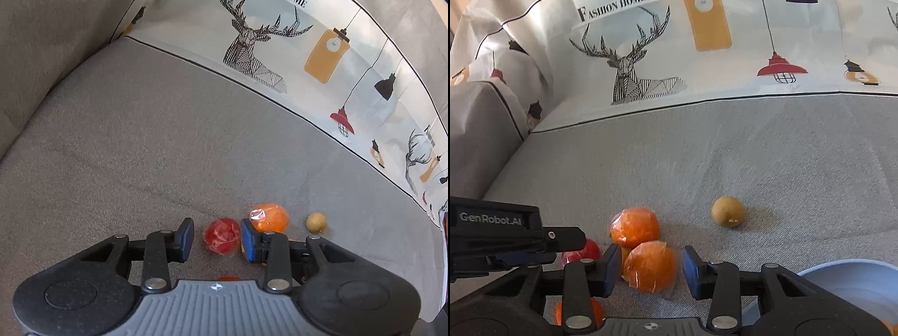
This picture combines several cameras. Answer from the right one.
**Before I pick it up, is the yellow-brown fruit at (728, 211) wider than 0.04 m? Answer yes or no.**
no

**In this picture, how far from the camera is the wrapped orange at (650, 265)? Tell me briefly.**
The depth of the wrapped orange at (650, 265) is 6.5 in.

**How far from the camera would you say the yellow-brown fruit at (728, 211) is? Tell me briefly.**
Looking through the camera, the yellow-brown fruit at (728, 211) is about 7.4 in away.

